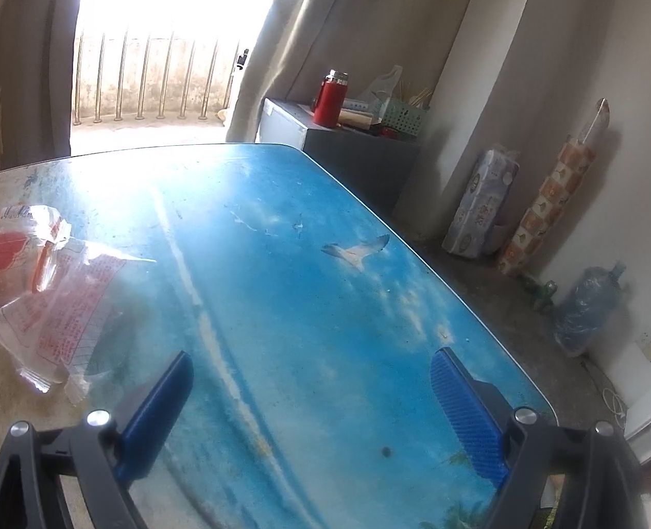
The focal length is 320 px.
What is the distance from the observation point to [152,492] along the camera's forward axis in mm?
116

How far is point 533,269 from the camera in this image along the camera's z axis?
4.883 feet

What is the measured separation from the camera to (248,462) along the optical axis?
150mm

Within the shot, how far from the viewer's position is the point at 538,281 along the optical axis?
1429mm

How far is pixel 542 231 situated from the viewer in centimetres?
128.9

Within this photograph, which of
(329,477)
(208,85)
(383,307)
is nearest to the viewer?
(329,477)

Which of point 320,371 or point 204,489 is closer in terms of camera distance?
point 204,489

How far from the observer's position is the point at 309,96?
113.1 centimetres

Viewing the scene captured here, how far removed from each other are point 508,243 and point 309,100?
3.878 feet

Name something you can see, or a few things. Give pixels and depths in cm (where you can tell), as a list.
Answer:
- green basket (407, 117): 113.6 cm
- red flask (328, 98): 89.8 cm
- beach-print glass table (312, 260)

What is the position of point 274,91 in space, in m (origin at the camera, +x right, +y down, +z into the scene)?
(-0.187, -0.656, 1.068)

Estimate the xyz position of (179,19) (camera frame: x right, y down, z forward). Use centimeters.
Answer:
(-85.5, -147.7, 132.5)

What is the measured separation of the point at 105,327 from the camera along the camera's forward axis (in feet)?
0.584

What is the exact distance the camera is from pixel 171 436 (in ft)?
0.477

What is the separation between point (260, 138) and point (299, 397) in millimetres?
1134

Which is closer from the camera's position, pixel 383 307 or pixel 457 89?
pixel 383 307

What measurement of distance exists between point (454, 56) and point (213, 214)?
4.445 feet

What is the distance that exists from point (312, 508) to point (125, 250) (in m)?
0.245
